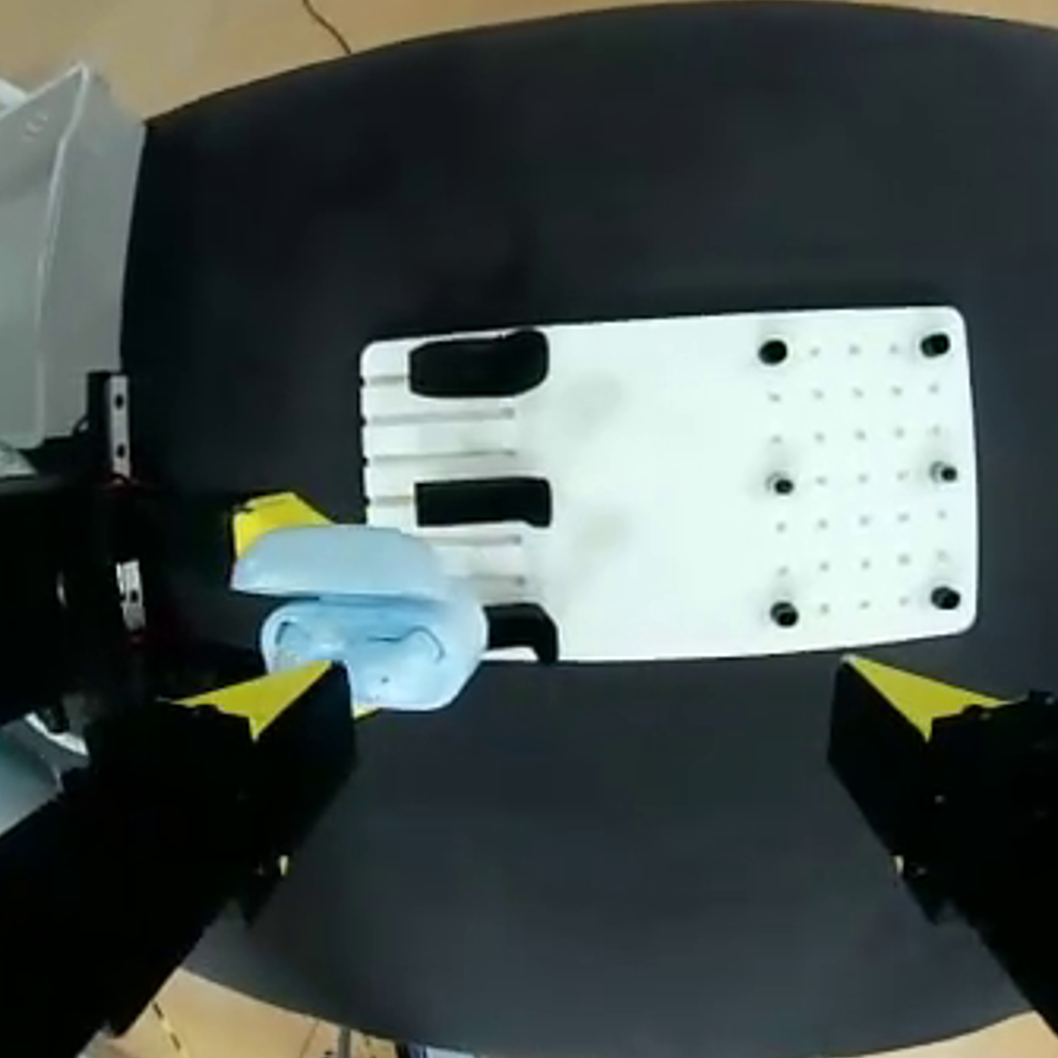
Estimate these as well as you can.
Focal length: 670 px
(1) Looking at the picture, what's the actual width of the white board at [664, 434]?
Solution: Maybe 15.7 cm.
